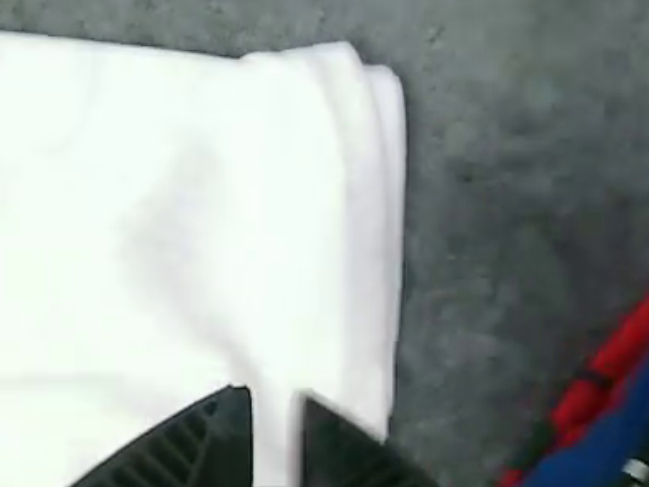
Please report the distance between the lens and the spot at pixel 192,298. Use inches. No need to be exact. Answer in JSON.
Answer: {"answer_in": 9}
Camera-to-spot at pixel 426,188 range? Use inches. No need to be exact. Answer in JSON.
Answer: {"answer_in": 9}
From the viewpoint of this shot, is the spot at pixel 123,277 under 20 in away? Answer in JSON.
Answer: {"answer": true}
